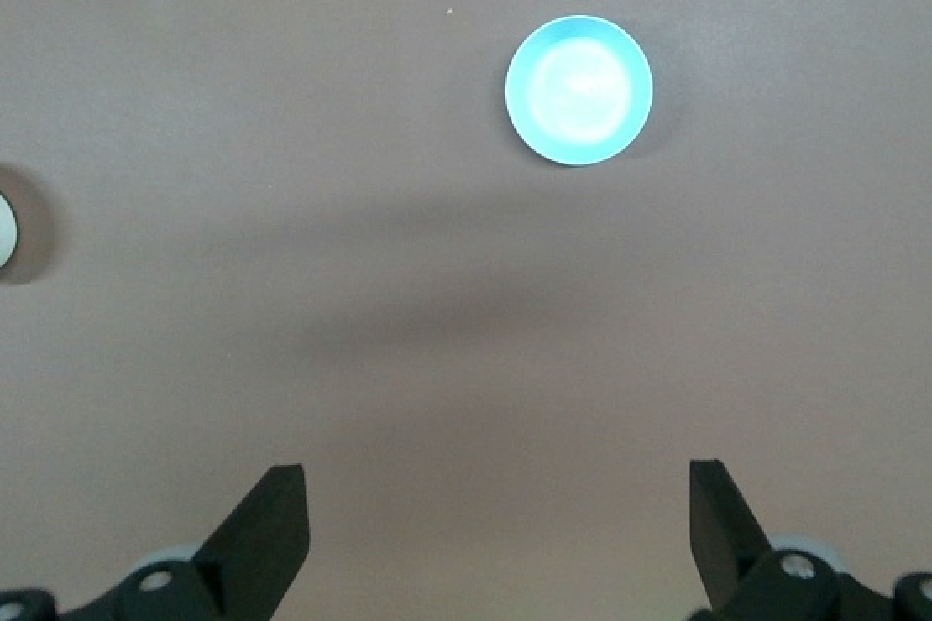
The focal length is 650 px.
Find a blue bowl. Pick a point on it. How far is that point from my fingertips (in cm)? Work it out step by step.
Where the fingertips would meet: at (498, 472), depth ≈ 16.4 cm
Blue bowl: at (576, 91), depth ≈ 56.9 cm
Forward = object depth − fingertip depth = 56.9 − 16.4 = 40.5 cm
Right of the fingertips ≈ 4.2 cm
Down from the fingertips ≈ -18.6 cm
Straight-line distance = √(forward² + right² + down²) = √(40.5² + 4.2² + (-18.6)²) = 44.8 cm
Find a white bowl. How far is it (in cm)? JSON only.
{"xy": [5, 224], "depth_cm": 61.6}
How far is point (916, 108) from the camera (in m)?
0.557
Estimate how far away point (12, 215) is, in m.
0.627
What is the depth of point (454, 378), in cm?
63.7
